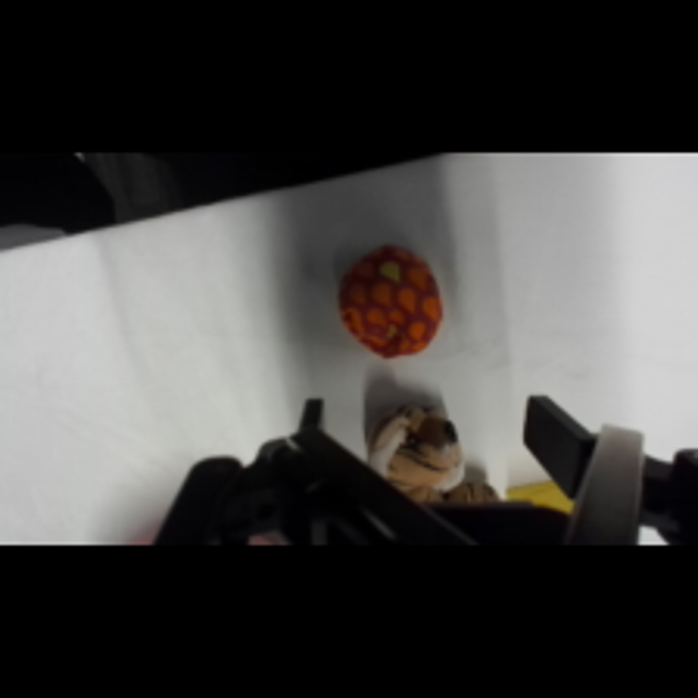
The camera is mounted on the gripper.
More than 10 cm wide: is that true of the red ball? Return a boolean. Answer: False
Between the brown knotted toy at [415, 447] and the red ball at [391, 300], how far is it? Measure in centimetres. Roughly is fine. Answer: 9 cm.
